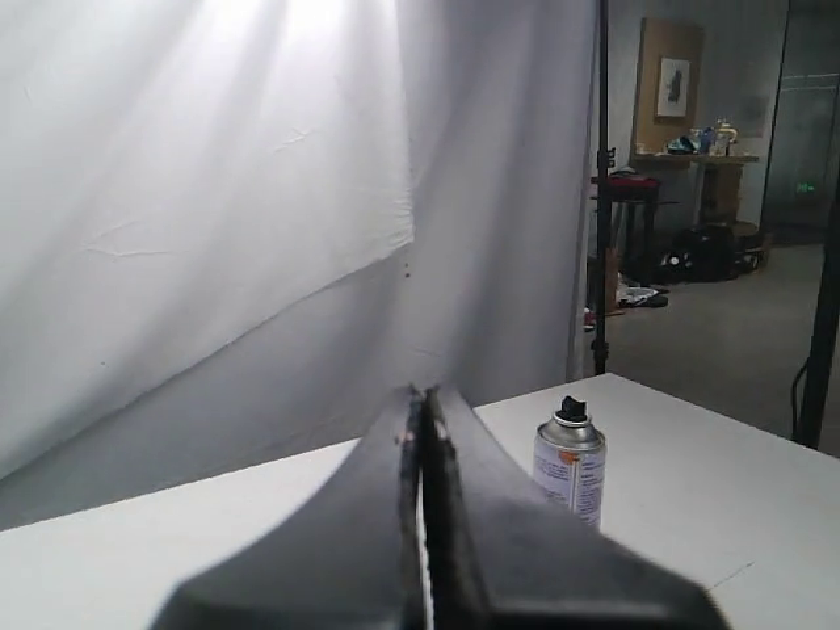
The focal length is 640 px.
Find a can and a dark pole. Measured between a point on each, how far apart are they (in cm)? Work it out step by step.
Can: at (570, 449), depth ~ 53.4 cm
Dark pole: at (601, 110), depth ~ 131.7 cm
Gap in the image plane ~ 54.9 cm
Depth gap = 131.7 - 53.4 = 78.3 cm
Distance = sqrt(gap in the image plane**2 + depth gap**2) = sqrt(54.9**2 + 78.3**2) = 95.6 cm
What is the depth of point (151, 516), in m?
0.660
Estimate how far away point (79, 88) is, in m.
0.836
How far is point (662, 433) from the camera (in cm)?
87.8
